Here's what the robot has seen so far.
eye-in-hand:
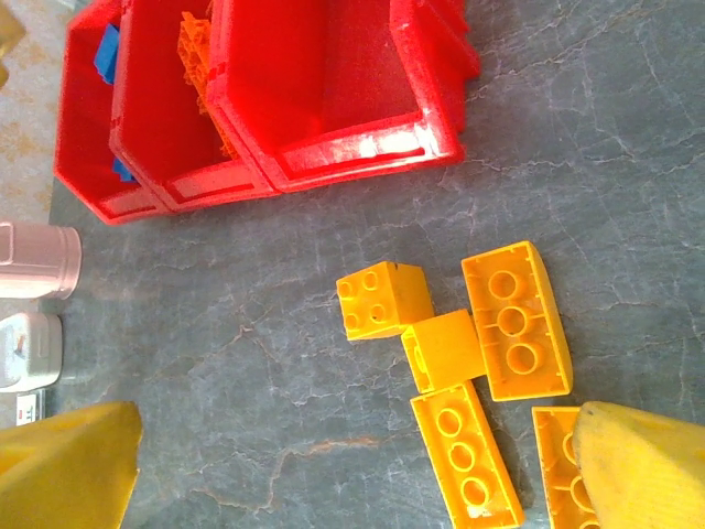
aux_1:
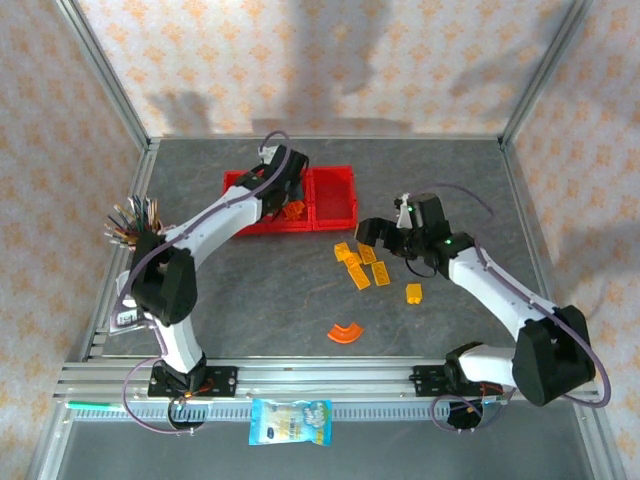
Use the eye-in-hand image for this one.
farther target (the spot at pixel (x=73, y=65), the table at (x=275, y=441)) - The spot at pixel (x=73, y=65)
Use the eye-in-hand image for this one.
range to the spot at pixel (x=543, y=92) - 206 mm
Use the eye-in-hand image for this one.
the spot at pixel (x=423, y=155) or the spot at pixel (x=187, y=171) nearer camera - The spot at pixel (x=423, y=155)
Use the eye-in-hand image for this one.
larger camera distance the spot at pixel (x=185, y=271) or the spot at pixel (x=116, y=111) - The spot at pixel (x=185, y=271)
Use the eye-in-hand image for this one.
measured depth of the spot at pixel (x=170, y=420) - 372 mm
